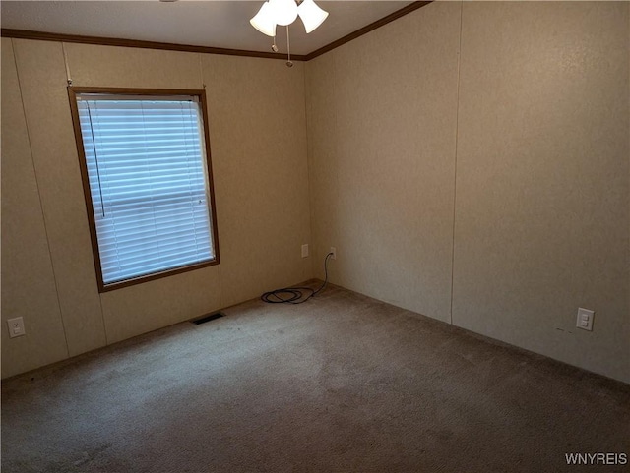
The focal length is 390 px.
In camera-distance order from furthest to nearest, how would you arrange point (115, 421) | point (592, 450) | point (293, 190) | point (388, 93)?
point (293, 190)
point (388, 93)
point (115, 421)
point (592, 450)

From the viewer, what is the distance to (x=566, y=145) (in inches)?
86.4

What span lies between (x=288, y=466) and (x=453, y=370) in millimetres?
1216

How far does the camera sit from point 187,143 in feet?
10.5

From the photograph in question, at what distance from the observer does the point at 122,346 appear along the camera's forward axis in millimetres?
2947

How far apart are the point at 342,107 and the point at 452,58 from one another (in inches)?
43.8

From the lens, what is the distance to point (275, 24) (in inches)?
83.2

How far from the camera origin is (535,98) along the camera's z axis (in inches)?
89.4

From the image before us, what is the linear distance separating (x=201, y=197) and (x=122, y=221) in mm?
664

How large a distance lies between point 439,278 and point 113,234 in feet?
8.32

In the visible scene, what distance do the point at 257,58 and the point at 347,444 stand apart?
311 cm

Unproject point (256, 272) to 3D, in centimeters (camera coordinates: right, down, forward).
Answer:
(-57, 36, 376)

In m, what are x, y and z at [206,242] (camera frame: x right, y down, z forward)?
(-0.97, 0.05, 3.43)

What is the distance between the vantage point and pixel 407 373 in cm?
243

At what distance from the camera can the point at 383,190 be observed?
3299mm

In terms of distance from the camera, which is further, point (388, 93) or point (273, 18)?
point (388, 93)

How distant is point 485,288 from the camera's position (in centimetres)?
273

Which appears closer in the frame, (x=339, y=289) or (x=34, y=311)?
(x=34, y=311)

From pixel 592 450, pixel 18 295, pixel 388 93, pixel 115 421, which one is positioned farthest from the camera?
pixel 388 93

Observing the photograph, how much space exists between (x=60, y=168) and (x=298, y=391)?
2.18 m

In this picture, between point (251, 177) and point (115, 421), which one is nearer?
point (115, 421)

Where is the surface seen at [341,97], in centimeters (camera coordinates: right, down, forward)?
(24, -125, 348)

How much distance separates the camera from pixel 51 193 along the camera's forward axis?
8.60 feet
